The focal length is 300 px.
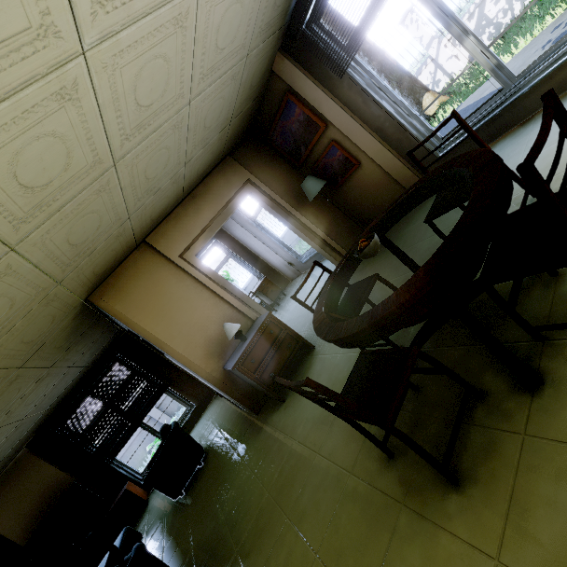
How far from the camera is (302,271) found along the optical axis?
8497 mm

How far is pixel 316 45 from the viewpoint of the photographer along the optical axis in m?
3.76

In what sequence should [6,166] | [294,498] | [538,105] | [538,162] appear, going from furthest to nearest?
[538,105] > [538,162] > [294,498] > [6,166]

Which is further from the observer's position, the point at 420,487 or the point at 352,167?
the point at 352,167

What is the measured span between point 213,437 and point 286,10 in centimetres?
638

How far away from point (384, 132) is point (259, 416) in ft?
14.1

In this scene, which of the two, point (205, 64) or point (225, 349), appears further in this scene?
point (225, 349)

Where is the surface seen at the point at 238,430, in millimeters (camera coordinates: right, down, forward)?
(-696, 2241, 4508)

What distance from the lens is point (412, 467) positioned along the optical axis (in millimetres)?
1668

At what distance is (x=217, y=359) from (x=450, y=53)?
10.8 meters

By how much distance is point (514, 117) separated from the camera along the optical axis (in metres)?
3.29

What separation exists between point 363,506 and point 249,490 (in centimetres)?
170

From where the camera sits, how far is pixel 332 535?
5.96 ft

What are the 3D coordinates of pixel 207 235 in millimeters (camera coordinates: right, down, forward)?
(-1184, -742, 4625)

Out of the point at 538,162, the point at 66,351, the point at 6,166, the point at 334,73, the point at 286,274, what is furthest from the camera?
the point at 286,274

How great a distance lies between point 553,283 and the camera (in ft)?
5.55

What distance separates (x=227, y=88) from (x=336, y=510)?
412 cm

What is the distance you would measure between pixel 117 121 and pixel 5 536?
826 cm

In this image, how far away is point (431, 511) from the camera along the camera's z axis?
4.70 ft

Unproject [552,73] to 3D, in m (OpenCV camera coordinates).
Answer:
(2.54, -1.99, 2.88)

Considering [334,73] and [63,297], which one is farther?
[334,73]

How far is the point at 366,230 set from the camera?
8.35 ft

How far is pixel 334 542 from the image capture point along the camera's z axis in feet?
5.82
